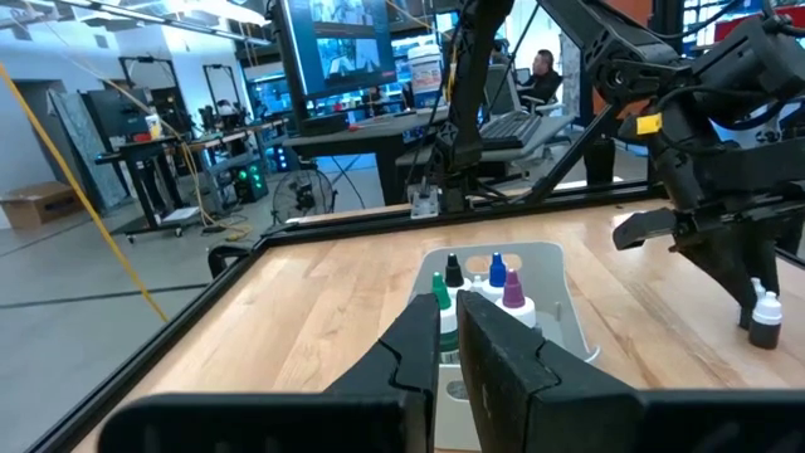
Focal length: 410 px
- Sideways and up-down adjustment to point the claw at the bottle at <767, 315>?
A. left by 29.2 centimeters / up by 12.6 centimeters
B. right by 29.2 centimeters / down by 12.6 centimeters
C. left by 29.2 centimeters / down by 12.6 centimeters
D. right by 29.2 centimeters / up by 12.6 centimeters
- B
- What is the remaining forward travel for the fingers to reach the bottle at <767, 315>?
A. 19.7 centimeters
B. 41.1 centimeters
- A
